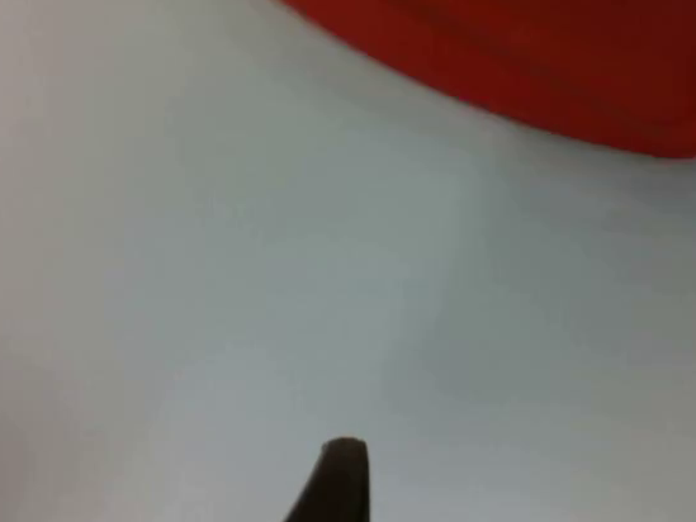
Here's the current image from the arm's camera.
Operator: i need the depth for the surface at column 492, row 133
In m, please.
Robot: ~0.303 m
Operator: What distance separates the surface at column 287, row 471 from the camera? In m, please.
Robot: ~0.294 m
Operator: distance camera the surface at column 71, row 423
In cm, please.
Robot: ~31.9 cm
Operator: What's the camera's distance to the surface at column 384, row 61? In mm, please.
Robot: ~302 mm
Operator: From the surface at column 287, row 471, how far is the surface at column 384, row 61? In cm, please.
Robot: ~16.3 cm
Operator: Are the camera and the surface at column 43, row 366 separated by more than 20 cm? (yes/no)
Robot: yes
